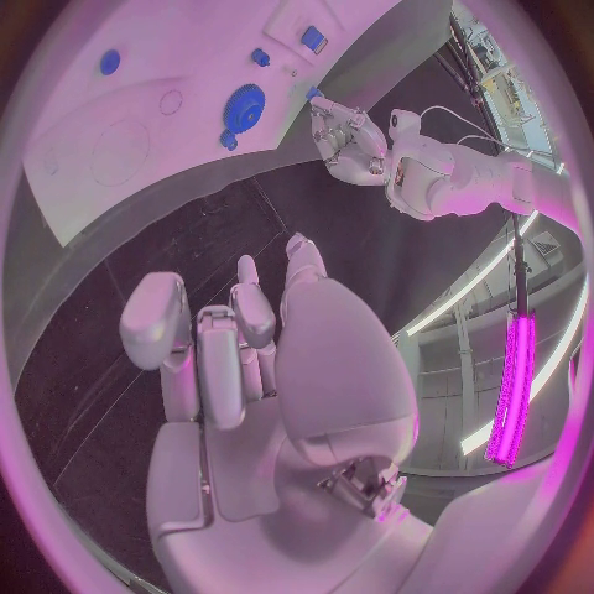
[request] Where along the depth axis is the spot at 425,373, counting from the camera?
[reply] about 2177 mm
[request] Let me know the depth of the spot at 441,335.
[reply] about 2076 mm
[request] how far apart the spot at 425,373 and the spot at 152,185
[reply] about 3359 mm
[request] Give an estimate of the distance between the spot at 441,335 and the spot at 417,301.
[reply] about 2104 mm
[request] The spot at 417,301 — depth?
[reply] about 886 mm
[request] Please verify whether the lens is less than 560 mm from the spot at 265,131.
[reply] yes
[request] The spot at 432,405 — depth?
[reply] about 1803 mm
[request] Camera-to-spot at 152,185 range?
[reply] about 148 mm
